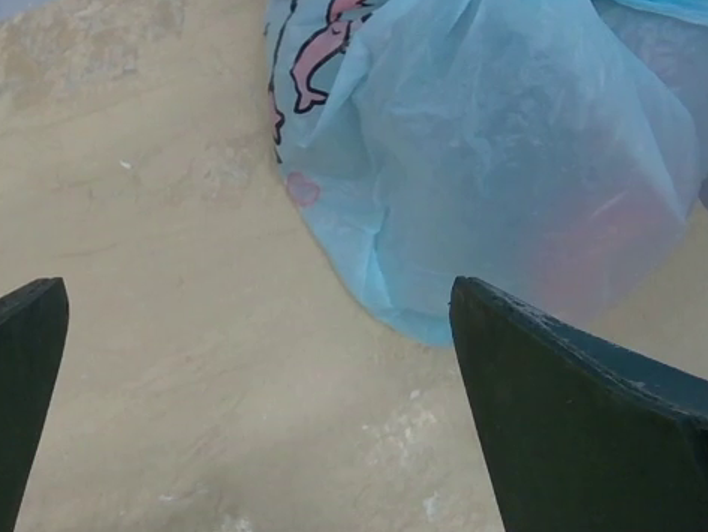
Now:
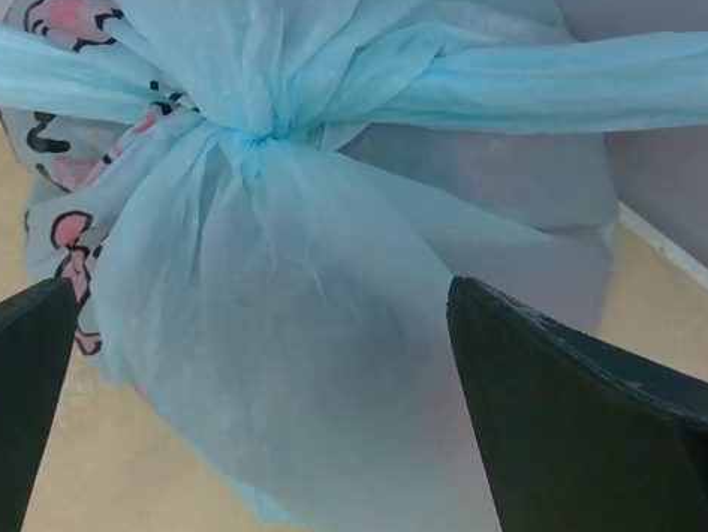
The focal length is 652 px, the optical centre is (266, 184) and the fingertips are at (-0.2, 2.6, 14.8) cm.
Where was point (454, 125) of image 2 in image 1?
[652, 6]
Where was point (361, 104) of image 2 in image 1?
out of view
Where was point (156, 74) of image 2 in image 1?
out of view
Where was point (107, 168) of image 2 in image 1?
out of view
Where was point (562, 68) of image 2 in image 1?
out of view
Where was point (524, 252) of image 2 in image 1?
[670, 122]
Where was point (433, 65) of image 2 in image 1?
out of view
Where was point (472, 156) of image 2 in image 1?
[655, 36]
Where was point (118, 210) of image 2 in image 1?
out of view
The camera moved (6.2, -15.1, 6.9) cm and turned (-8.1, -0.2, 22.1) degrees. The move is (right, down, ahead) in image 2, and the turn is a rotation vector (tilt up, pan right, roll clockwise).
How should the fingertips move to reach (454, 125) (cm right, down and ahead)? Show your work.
Same point in image 1: (652, 6)
Lens distortion: small
Without the rotation = (652, 6) rotated by (8.1, 0.2, -22.1) degrees = (561, -242)
Parallax in y = -242 - 125 = -367 px
Pixels from centre = -242 - 184 = -426 px
Depth = (focal length * move down - pixels from centre * move ahead) / parallax = (652 * (-15.1) - (-426) * 6.9) / (-367) = (-9845.2 - (-2939.4)) / (-367) = -6905.8 / (-367) = 18.8 cm
Right of the camera = (x - centre x) * depth / focal length = (454 - 266) * 18.8 / 652 = 5.4 cm
Down from the camera = (y - centre y) * depth / focal length = (125 - 184) * 18.8 / 652 = -1.7 cm
Offset = (right, down, depth) - fingertips = (5.4, -1.7, 18.8) - (-0.2, 2.6, 14.8) = (5.6, -4.3, 4.0) cm
Between the fingers? no
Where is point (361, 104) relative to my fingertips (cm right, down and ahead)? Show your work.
Same point in image 1: out of view, so can't triangulate
Depth by eye ≈ 18.1 cm
Right of the camera = (x - centre x) * depth / focal length = (361 - 266) * 18.1 / 652 = 2.6 cm
Down from the camera = (y - centre y) * depth / focal length = (104 - 184) * 18.1 / 652 = -2.2 cm
Offset = (right, down, depth) - fingertips = (2.6, -2.2, 18.1) - (-0.2, 2.6, 14.8) = (2.8, -4.8, 3.3) cm
Between the fingers? no
